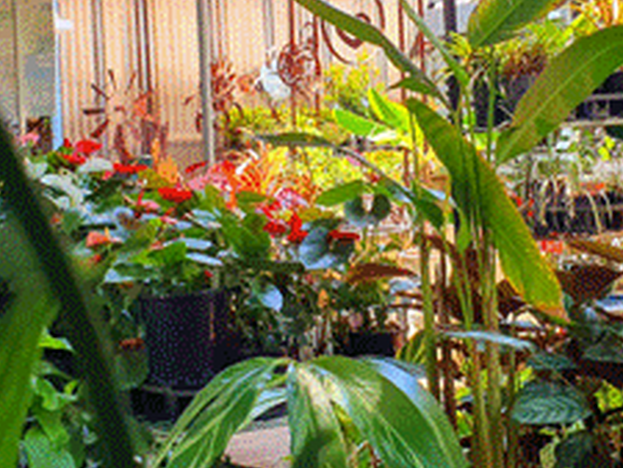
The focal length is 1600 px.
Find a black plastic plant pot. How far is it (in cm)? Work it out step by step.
Location: (184, 336)
Opposite edges: (175, 386), (192, 292)
Apparent span = √((192 − 175)² + (386 − 292)²) = 96 px
True span ≈ 24.0 cm
Depth = focal length × true span / apparent span = 1600 × 24.0 / 96 = 400.0 cm
